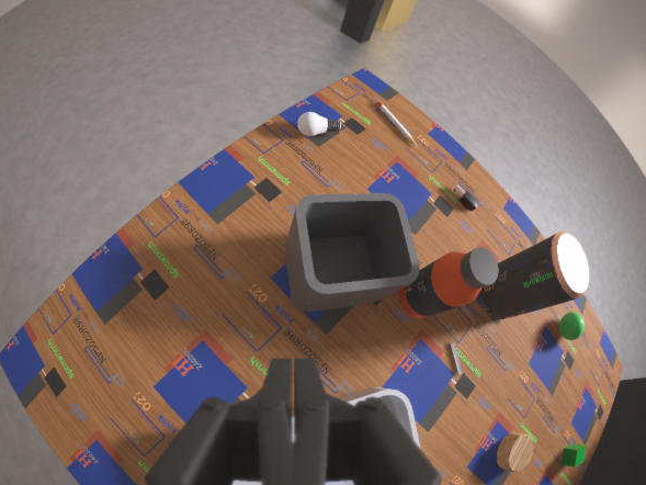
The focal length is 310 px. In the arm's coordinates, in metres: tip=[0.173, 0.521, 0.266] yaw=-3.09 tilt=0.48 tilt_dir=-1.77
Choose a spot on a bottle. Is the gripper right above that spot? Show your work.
Bottle: pixel (449, 282)
Spot straight below the gripper: (269, 370)
Offset right in the image ≈ 0.135 m
Offset up in the image ≈ 0.064 m
Image right, in the arm's axes = (cos(yaw), sin(yaw)) = (cos(-3.09), sin(-3.09)) = (-0.999, -0.052)
Image up, in the arm's axes = (-sin(yaw), cos(yaw)) = (0.052, -0.999)
Move = offset right · image right + offset up · image up = 0.135 · (-0.999, -0.052) + 0.064 · (0.052, -0.999) = (-0.132, -0.071) m
Target = tip + move = (0.173, 0.521) + (-0.132, -0.071) = (0.041, 0.450) m
Distance to move = √((-0.132)² + (-0.071)²) = 0.150 m
Lined up (within 0.02 m)? 0.150 ≥ 0.02, so no
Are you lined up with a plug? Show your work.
Plug: pixel (465, 198)
Spot straight below the gripper: (269, 370)
Offset right in the image ≈ 0.235 m
Offset up in the image ≈ 0.191 m
Image right, in the arm's axes = (cos(yaw), sin(yaw)) = (cos(-3.09), sin(-3.09)) = (-0.999, -0.052)
Image up, in the arm's axes = (-sin(yaw), cos(yaw)) = (0.052, -0.999)
Move = offset right · image right + offset up · image up = 0.235 · (-0.999, -0.052) + 0.191 · (0.052, -0.999) = (-0.225, -0.203) m
Target = tip + move = (0.173, 0.521) + (-0.225, -0.203) = (-0.052, 0.318) m
Distance to move = √((-0.225)² + (-0.203)²) = 0.303 m
Lined up (within 0.02 m)? 0.303 ≥ 0.02, so no
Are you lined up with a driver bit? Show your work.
Driver bit: pixel (456, 358)
Spot straight below the gripper: (269, 370)
Offset right in the image ≈ 0.194 m
Offset up in the image ≈ 0.002 m
Image right, in the arm's axes = (cos(yaw), sin(yaw)) = (cos(-3.09), sin(-3.09)) = (-0.999, -0.052)
Image up, in the arm's axes = (-sin(yaw), cos(yaw)) = (0.052, -0.999)
Move = offset right · image right + offset up · image up = 0.194 · (-0.999, -0.052) + 0.002 · (0.052, -0.999) = (-0.194, -0.012) m
Target = tip + move = (0.173, 0.521) + (-0.194, -0.012) = (-0.021, 0.509) m
Distance to move = √((-0.194)² + (-0.012)²) = 0.194 m
Lined up (within 0.02 m)? 0.194 ≥ 0.02, so no
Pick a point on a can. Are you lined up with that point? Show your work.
Can: pixel (537, 278)
Spot straight below the gripper: (269, 370)
Offset right in the image ≈ 0.238 m
Offset up in the image ≈ 0.066 m
Image right, in the arm's axes = (cos(yaw), sin(yaw)) = (cos(-3.09), sin(-3.09)) = (-0.999, -0.052)
Image up, in the arm's axes = (-sin(yaw), cos(yaw)) = (0.052, -0.999)
Move = offset right · image right + offset up · image up = 0.238 · (-0.999, -0.052) + 0.066 · (0.052, -0.999) = (-0.234, -0.078) m
Target = tip + move = (0.173, 0.521) + (-0.234, -0.078) = (-0.061, 0.443) m
Distance to move = √((-0.234)² + (-0.078)²) = 0.247 m
Lined up (within 0.02 m)? 0.247 ≥ 0.02, so no
